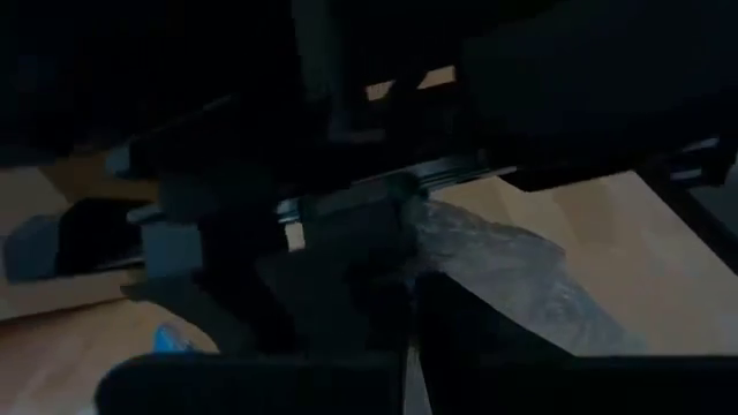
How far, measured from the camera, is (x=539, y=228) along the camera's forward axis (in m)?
0.33

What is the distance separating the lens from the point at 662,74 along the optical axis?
58 mm

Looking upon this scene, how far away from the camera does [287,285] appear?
9.4 cm

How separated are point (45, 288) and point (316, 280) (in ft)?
1.30

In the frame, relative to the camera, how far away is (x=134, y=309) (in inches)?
14.92

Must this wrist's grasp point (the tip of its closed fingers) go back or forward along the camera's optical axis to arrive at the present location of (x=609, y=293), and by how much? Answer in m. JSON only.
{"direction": "forward", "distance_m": 0.154}

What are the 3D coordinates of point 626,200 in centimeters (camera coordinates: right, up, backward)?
(22.6, 1.0, -32.8)

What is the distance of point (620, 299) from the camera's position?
258 mm

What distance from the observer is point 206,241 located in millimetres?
94

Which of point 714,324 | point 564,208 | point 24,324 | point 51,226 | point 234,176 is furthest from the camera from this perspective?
point 24,324

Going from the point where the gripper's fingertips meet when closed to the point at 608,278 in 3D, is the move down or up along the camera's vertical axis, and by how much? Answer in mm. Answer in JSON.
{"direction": "down", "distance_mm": 31}

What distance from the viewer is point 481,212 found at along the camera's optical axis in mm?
364

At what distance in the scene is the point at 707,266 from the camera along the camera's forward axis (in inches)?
10.21

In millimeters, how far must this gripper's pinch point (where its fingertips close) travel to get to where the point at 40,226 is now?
121

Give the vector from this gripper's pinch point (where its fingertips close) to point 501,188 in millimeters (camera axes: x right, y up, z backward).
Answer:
(123, 42, -274)

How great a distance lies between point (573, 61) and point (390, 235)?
0.05 metres

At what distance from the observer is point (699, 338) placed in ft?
0.74

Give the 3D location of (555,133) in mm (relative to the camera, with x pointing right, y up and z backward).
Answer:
(32, 14, -65)

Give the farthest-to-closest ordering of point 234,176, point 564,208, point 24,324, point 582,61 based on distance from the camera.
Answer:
point 24,324 > point 564,208 > point 234,176 > point 582,61

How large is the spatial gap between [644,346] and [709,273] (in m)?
0.08

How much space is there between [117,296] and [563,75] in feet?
1.45

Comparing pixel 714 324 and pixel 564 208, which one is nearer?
pixel 714 324

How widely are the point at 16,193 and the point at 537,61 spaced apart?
1.197 feet

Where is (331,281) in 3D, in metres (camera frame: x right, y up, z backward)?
(-0.010, -0.017, -0.091)

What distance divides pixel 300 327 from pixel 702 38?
0.10 metres

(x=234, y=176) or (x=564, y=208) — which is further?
(x=564, y=208)

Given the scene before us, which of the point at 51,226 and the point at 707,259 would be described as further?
the point at 707,259
